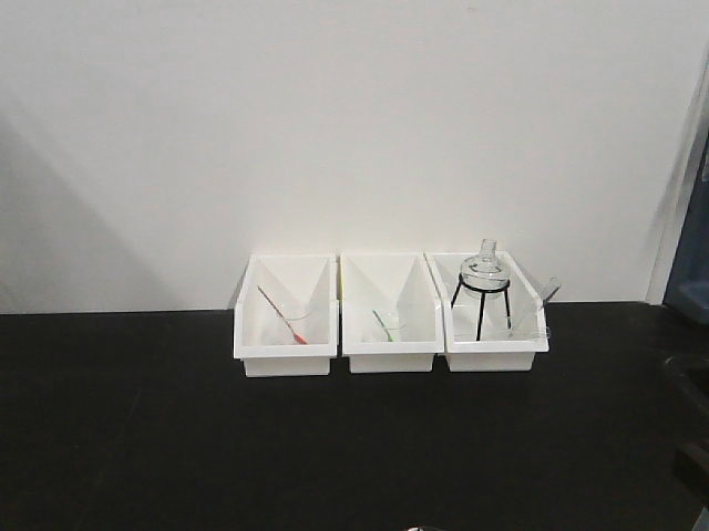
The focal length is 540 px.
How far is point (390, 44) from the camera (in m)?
0.860
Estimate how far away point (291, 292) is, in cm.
101.9
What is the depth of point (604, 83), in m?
0.901
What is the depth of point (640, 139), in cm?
93.9
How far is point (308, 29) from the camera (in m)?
0.851
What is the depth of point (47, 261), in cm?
98.7
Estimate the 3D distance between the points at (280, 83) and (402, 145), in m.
0.227
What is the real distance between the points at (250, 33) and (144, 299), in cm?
52.8
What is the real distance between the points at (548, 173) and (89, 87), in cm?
79.1
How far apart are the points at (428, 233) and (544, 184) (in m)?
0.226
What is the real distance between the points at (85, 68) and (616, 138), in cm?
89.4
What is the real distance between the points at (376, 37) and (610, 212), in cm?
53.5
